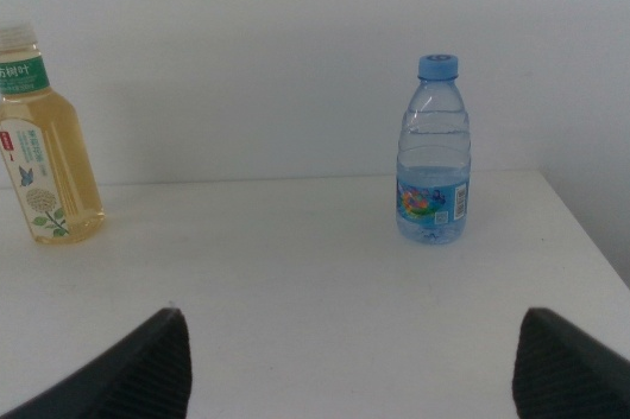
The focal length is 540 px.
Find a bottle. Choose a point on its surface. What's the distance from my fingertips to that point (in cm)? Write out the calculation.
Where the fingertips would meet: pixel (354, 347), depth: about 11.9 cm
Bottle: pixel (35, 122), depth: about 48.0 cm
Ahead = object depth - fingertip depth = 48.0 - 11.9 = 36.1 cm
Right of the fingertips: about -26.3 cm
Down from the fingertips: about -10.4 cm
Total distance = sqrt(ahead^2 + right^2 + down^2) = sqrt(36.1^2 + (-26.3)^2 + (-10.4)^2) = 45.9 cm
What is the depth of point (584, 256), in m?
0.481
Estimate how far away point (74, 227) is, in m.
0.534
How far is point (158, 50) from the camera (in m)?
0.597
